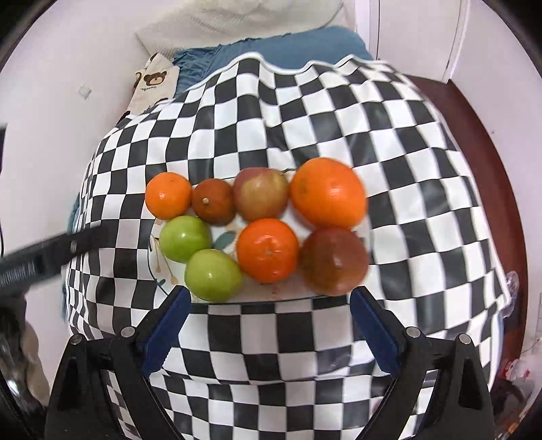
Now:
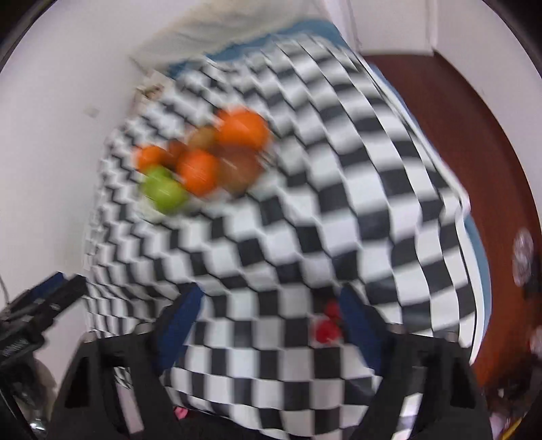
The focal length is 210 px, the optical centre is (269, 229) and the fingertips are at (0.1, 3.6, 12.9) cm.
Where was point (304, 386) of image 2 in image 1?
out of view
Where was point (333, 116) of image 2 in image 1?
[432, 193]
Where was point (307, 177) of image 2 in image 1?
[409, 276]
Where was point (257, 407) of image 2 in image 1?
out of view
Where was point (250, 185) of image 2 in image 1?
[352, 287]
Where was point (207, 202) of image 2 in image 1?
[278, 294]
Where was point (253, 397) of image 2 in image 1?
out of view
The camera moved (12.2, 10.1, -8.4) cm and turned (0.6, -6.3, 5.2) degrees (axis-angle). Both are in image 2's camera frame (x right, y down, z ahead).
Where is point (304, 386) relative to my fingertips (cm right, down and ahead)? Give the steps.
In image 1: out of view, so can't triangulate
Depth by eye ≈ 20.6 cm
Right of the camera ≈ 4.4 cm
Down from the camera ≈ 19.7 cm
Offset = (right, down, depth) − fingertips = (4.4, 19.7, 20.6) − (0.1, 3.6, 12.9) = (4.3, 16.1, 7.7) cm
Between the fingers? no
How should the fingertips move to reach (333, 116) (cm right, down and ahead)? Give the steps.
In image 1: (432, 193)
Lens distortion: too large to triangulate
Depth by eye ≈ 25.1 cm
Right of the camera ≈ 8.9 cm
Down from the camera ≈ -15.7 cm
Offset = (right, down, depth) − fingertips = (8.9, -15.7, 25.1) − (0.1, 3.6, 12.9) = (8.8, -19.3, 12.2) cm
Between the fingers? no
